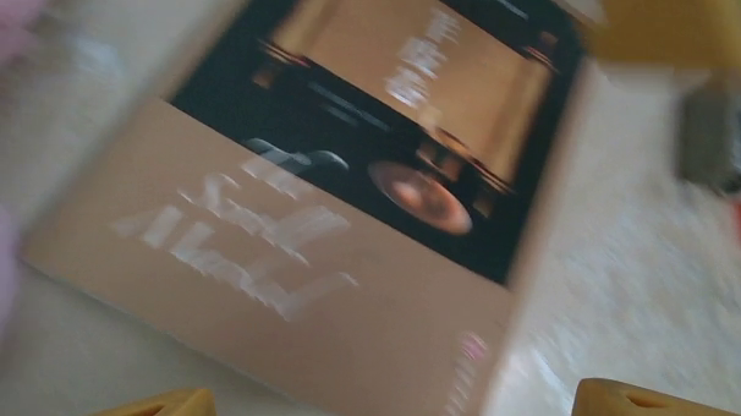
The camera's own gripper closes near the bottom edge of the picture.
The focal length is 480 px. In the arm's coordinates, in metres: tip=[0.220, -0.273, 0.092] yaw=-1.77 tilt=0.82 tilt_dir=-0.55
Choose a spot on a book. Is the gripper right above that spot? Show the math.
Book: pixel (367, 184)
Spot straight below the gripper: (327, 394)
Gap right in the picture ≈ 0.011 m
Gap up in the picture ≈ 0.070 m
Picture right, in the arm's axes = (cos(yaw), sin(yaw)) = (cos(-1.77), sin(-1.77)) = (-0.198, -0.980)
Picture up, in the arm's axes = (-sin(yaw), cos(yaw)) = (0.980, -0.198)
Move = gap right · picture right + gap up · picture up = 0.011 · (-0.198, -0.980) + 0.070 · (0.980, -0.198) = (0.066, -0.025) m
New position = tip + move = (0.220, -0.273) + (0.066, -0.025) = (0.286, -0.298) m
Length of the move = √(0.066² + (-0.025)²) = 0.071 m
Lined up (within 0.02 m)? 0.071 ≥ 0.02, so no
